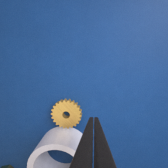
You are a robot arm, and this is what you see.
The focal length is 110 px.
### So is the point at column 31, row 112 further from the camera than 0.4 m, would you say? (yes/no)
No.

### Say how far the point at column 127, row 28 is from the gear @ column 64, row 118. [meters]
Roughly 0.185 m.

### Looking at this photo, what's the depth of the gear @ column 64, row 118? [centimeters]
Roughly 20.7 cm.

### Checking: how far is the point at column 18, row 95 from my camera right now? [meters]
Roughly 0.219 m.

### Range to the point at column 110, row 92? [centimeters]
Roughly 19.8 cm.

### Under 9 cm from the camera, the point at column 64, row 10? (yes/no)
No.

